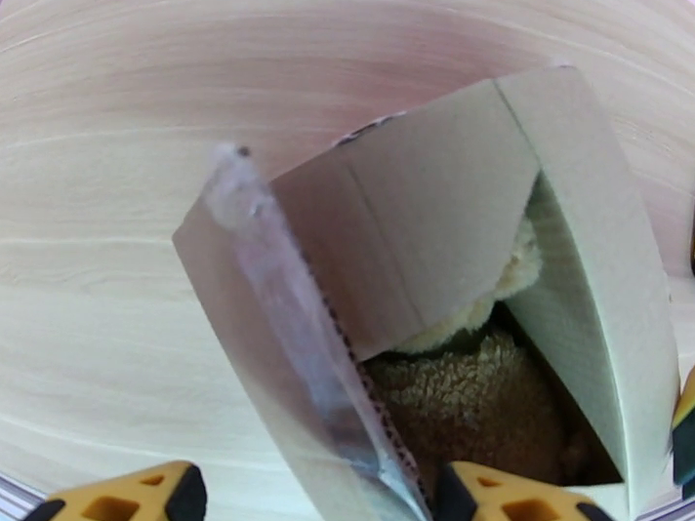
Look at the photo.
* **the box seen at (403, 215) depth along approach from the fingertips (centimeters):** 7
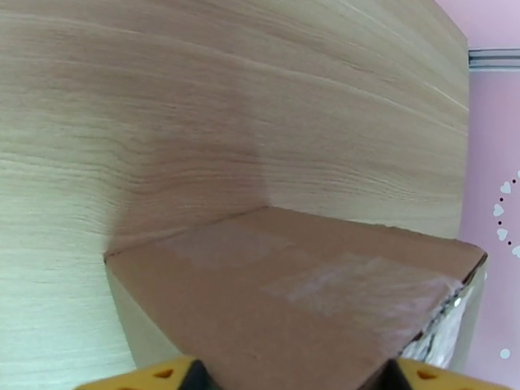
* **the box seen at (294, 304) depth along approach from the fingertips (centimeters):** 3
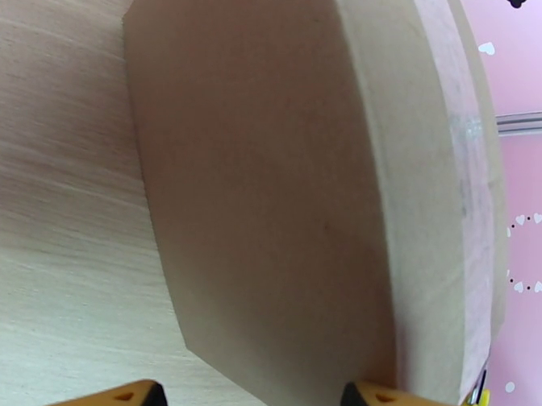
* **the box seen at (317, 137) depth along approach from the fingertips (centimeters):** 3
